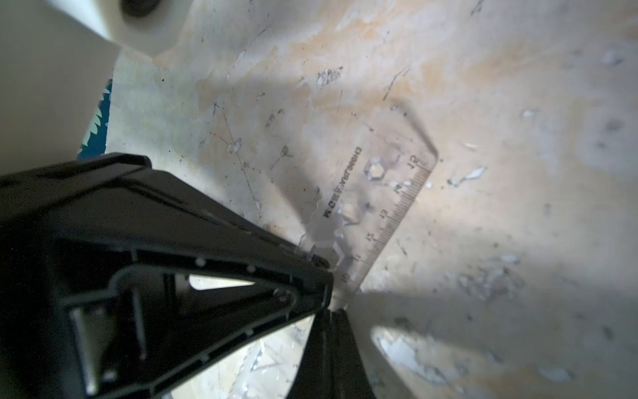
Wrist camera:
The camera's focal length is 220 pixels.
Identify whichever of the spot at (205,33) and the spot at (511,57) lies farther from the camera.
=> Of the spot at (205,33) and the spot at (511,57), the more distant from the viewpoint is the spot at (205,33).
Say the depth of the spot at (190,127). [cm]
=> Relative to the camera, the spot at (190,127) sits at a depth of 18.5cm.
Report the depth value at the spot at (252,337). [cm]
=> Measured from the camera, the spot at (252,337) is 8.1cm away.
